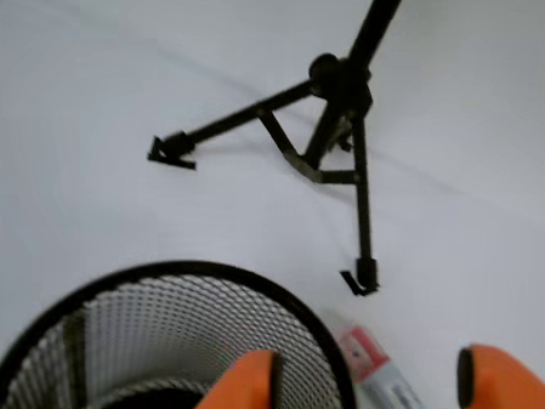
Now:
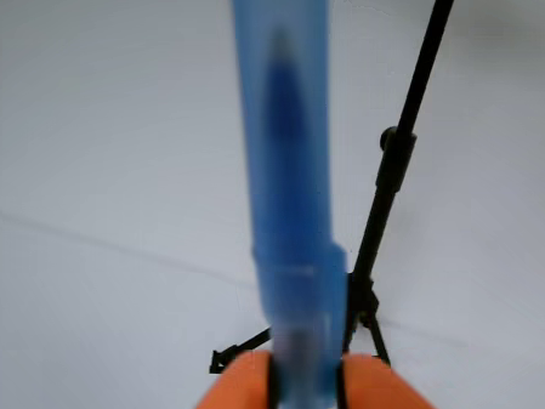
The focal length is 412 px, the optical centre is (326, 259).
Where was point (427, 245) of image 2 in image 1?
[441, 52]
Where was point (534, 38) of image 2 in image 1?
out of view
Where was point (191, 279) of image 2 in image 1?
[132, 42]
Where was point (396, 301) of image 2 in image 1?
[385, 121]
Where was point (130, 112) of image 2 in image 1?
out of view
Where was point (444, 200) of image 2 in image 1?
out of view
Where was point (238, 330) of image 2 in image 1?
[189, 118]
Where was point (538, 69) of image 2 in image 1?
out of view
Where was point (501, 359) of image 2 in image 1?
[481, 208]
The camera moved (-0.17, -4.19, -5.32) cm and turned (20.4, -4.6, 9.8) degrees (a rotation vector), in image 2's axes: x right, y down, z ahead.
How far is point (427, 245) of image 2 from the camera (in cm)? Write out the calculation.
In image 1: (441, 52)
Lens distortion: small
Without the rotation = (441, 52) rotated by (-20.4, 4.6, -9.8) degrees = (441, 194)
Disparity in y = 194 − 245 = -51 px
Pixels from centre = 194 − 259 = -65 px
Depth = (focal length × move down − pixels from centre × move ahead) / disparity = (412 × (-4.19) − (-65) × (-5.32)) / (-51) = (-1726.28 − 345.8) / (-51) = -2072.08 / (-51) = 40.6 cm
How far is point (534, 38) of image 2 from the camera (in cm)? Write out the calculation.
In image 1: out of view, so can't triangulate
Depth ≈ 34.0 cm
